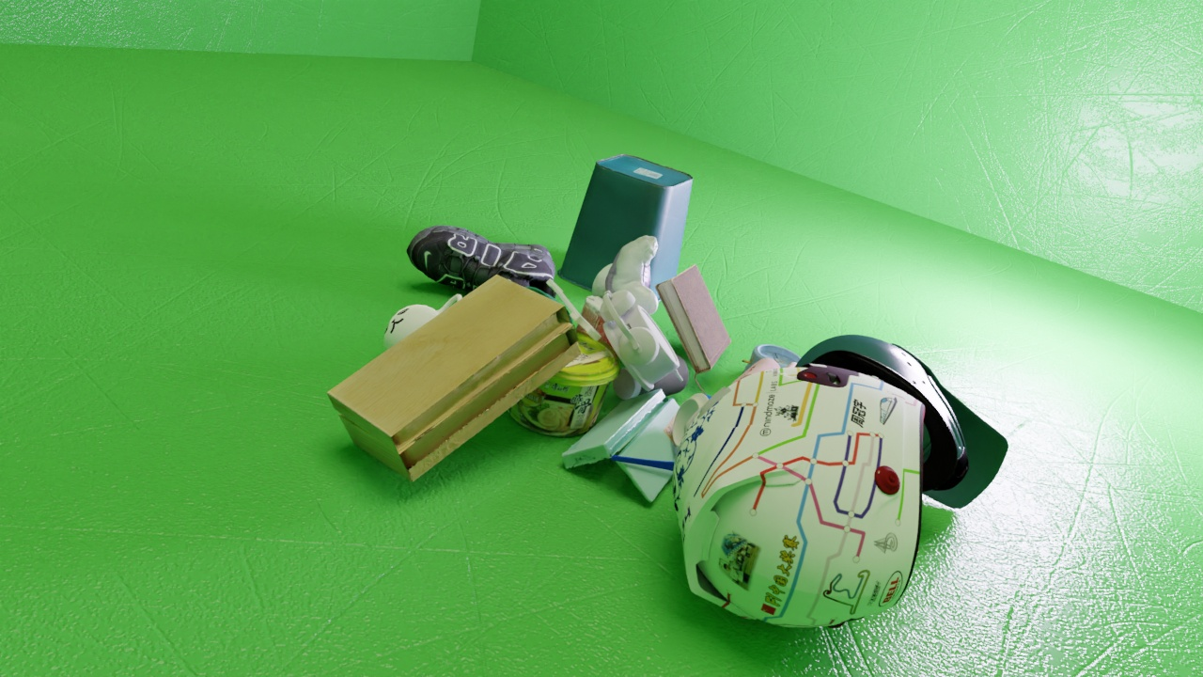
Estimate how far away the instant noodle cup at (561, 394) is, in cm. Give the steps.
Opposite edges: (610, 349), (535, 432)
Real size parallel to the image plane ≈ 14.0 cm
Size in the image = sqrt((610 - 535)^2 + (432 - 349)^2) = 112 px
Focal length ≈ 860 px
Depth = focal length * real size / size in the image = 860 * 14.0 / 112 = 107.5 cm
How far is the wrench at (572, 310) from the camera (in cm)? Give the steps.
Opposite edges: (546, 281), (598, 341)
Real size parallel to the image plane ≈ 10.9 cm
Size in the image = sqrt((598 - 546)^2 + (341 - 281)^2) = 79 px
Depth = focal length * real size / size in the image = 860 * 10.9 / 79 = 118.7 cm
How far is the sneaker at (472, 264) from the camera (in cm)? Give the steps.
Opposite edges: (406, 248), (551, 279)
Real size parallel to the image plane ≈ 23.5 cm
Size in the image = sqrt((551 - 406)^2 + (279 - 248)^2) = 148 px
Depth = focal length * real size / size in the image = 860 * 23.5 / 148 = 136.6 cm
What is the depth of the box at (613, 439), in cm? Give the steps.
Opposite edges: (572, 444), (668, 482)
Real size parallel to the image plane ≈ 12.6 cm
Size in the image = sqrt((668 - 572)^2 + (482 - 444)^2) = 103 px
Depth = focal length * real size / size in the image = 860 * 12.6 / 103 = 105.2 cm
